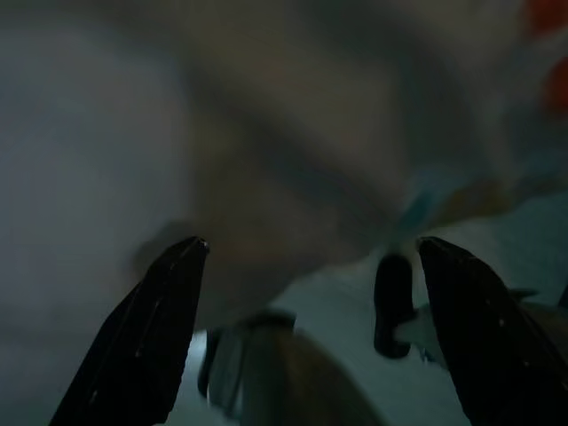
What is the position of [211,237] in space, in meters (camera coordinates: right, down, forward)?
(-0.024, 0.008, 0.116)

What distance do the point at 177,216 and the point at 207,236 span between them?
1.1cm

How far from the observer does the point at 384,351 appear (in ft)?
2.163

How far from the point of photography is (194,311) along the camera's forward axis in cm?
10.3

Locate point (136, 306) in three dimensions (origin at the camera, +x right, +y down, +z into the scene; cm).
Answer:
(-3.2, 2.0, 7.7)

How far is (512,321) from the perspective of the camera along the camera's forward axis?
76 millimetres

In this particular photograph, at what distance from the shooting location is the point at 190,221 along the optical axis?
11.4cm

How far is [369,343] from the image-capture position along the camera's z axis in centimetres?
66.7

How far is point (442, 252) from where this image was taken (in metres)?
0.088

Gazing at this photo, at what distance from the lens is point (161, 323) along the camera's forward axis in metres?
0.077

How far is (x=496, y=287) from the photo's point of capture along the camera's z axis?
0.077 m

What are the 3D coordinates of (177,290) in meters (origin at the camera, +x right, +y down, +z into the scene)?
(-0.027, 0.019, 0.087)

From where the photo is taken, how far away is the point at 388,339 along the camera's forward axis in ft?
2.117

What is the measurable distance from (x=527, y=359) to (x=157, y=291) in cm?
7.7
